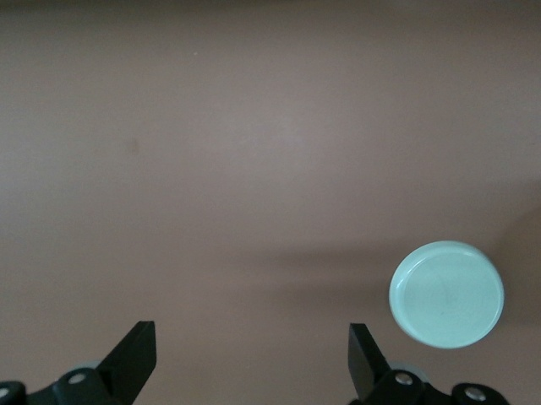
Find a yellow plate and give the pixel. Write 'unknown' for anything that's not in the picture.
unknown
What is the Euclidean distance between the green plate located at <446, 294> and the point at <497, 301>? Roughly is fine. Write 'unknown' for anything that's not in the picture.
81 mm.
